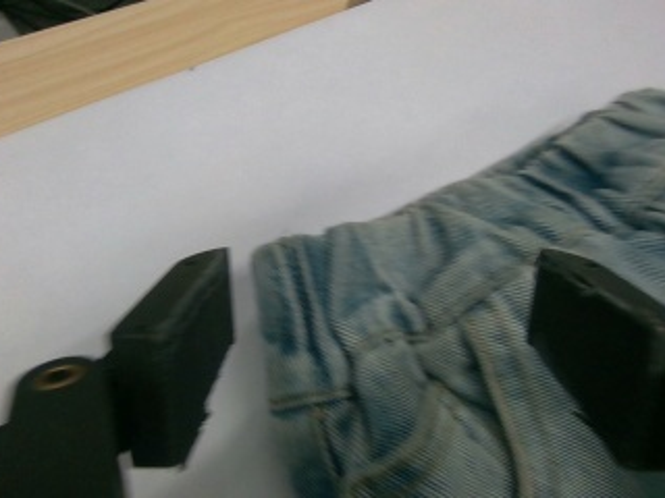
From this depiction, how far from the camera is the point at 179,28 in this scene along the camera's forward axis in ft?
0.904

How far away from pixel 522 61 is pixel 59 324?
10.31 inches

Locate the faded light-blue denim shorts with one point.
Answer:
(497, 328)

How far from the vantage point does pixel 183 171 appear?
191mm

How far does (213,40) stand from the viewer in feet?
0.894

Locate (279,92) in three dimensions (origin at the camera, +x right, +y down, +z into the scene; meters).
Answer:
(-0.026, -0.077, 0.222)

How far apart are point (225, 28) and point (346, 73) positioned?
3.82 inches

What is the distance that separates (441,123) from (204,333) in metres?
0.178

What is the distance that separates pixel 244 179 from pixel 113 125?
0.065 meters

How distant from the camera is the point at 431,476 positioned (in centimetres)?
10.9

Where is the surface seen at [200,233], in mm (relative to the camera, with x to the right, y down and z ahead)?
(-51, -6, 176)

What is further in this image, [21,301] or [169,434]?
[21,301]

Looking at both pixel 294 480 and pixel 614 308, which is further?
pixel 294 480

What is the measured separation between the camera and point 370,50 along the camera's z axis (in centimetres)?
24.7

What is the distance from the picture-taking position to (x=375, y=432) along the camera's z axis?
11.5 cm

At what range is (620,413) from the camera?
72mm

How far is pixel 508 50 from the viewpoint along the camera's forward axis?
259 mm

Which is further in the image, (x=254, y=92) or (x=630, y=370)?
(x=254, y=92)
